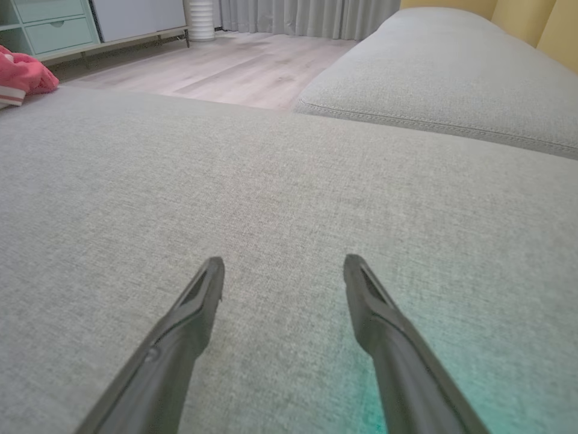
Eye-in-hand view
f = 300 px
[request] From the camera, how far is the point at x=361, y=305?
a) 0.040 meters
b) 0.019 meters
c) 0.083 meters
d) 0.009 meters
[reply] c
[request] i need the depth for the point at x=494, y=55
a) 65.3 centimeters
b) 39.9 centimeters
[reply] a
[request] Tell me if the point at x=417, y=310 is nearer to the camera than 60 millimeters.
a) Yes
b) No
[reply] b
